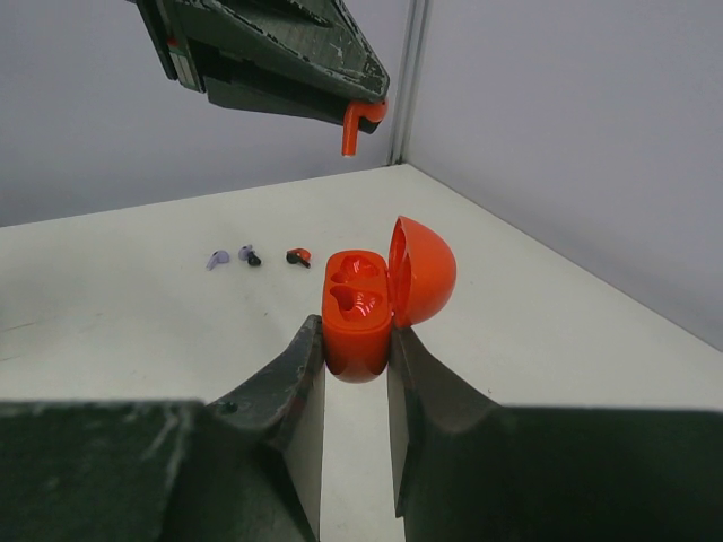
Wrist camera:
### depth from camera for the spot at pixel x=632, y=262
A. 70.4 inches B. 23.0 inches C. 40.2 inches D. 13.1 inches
B.

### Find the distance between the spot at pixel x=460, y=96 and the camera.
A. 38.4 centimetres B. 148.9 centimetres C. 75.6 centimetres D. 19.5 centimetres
C.

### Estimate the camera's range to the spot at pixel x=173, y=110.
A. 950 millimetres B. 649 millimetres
B.

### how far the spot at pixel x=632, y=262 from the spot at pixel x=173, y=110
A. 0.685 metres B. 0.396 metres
A.

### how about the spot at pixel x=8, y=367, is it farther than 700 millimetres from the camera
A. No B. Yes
A.

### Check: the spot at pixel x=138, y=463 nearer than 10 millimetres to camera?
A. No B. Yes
A.

